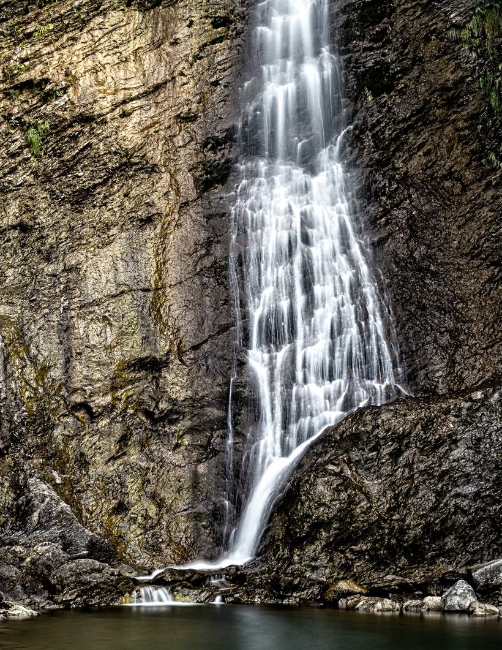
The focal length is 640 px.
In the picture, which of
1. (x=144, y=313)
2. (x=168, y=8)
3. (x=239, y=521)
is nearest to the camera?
(x=239, y=521)

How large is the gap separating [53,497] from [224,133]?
11.4 m

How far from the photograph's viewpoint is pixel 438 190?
17.0 meters

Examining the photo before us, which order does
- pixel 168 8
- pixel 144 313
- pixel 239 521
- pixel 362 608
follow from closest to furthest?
1. pixel 362 608
2. pixel 239 521
3. pixel 144 313
4. pixel 168 8

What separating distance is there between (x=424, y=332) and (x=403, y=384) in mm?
1505

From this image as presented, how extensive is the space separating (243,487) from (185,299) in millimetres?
5236

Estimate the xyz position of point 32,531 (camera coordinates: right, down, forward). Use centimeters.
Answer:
(-435, 410, 1271)

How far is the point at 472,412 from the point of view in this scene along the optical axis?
12.0 metres

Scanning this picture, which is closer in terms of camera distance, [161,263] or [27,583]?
[27,583]

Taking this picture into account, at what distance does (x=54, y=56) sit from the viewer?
18.9 meters

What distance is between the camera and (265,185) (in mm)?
18283

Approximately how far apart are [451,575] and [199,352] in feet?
25.9

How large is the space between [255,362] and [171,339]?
7.41 ft

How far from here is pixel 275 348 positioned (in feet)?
51.9

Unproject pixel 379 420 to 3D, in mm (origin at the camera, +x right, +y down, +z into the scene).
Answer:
(2484, 1840, 12310)

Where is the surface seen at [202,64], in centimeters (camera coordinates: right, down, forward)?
(-149, -810, 1980)

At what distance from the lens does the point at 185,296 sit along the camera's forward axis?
661 inches

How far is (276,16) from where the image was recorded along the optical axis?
2087 centimetres

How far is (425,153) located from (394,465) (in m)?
9.41

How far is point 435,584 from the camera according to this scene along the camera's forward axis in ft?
35.8

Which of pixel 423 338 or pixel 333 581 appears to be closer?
pixel 333 581

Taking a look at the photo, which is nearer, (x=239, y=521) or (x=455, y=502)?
(x=455, y=502)

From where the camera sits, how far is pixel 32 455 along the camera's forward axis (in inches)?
570
